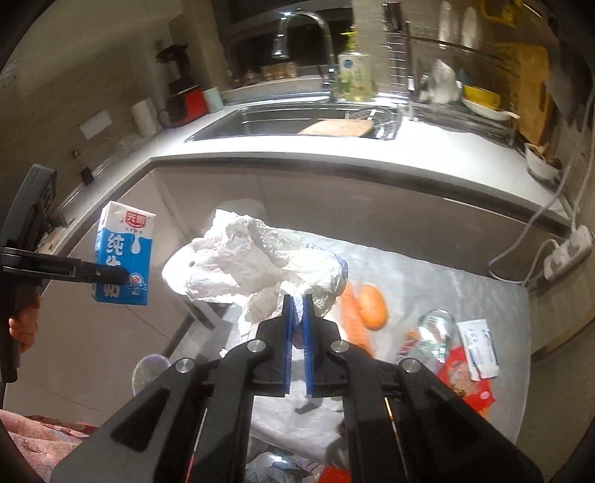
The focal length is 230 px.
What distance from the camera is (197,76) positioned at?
3.091ft

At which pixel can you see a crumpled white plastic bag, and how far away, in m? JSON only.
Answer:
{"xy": [260, 260], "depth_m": 0.152}

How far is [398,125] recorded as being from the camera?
515 mm

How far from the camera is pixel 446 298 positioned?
339mm

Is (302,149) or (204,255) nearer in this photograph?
(204,255)

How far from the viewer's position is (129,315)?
2.574 feet

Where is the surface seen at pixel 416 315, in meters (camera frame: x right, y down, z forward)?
(0.198, 0.118, 0.332)

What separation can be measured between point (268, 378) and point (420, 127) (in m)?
0.665

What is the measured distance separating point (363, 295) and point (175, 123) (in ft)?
4.198

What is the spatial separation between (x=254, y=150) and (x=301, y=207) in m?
0.189

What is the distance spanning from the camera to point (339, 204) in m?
0.521

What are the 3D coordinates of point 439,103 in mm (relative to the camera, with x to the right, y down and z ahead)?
(402, -400, 462)

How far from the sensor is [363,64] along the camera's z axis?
61.0 cm

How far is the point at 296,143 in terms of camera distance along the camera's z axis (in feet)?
1.612

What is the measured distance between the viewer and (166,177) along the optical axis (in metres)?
0.786

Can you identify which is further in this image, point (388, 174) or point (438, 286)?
point (388, 174)

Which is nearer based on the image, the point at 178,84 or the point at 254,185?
the point at 254,185

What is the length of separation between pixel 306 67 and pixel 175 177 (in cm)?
81.8
